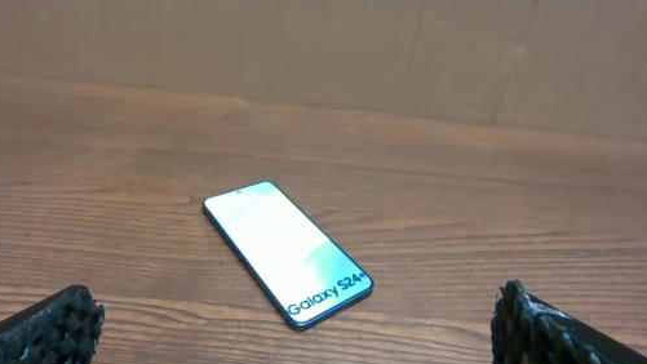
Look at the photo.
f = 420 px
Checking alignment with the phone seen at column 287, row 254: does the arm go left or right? Left, that's it.
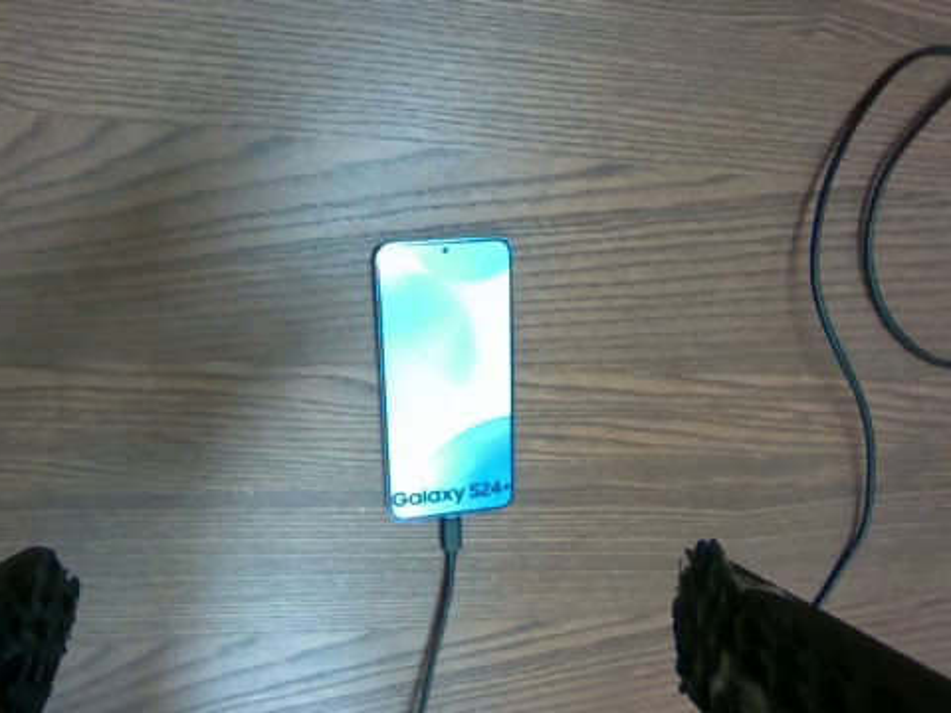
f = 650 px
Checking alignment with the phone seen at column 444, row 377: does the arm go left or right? Right, that's it.
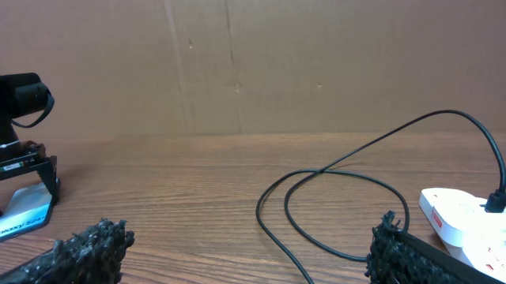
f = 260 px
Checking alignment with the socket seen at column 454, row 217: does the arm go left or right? Right, that's it.
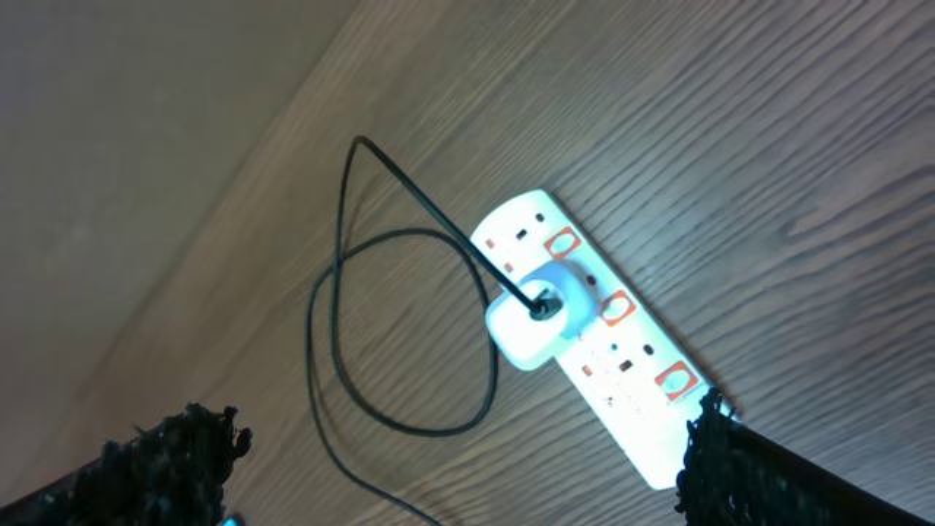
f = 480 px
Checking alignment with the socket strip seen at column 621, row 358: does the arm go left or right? Right, that's it.
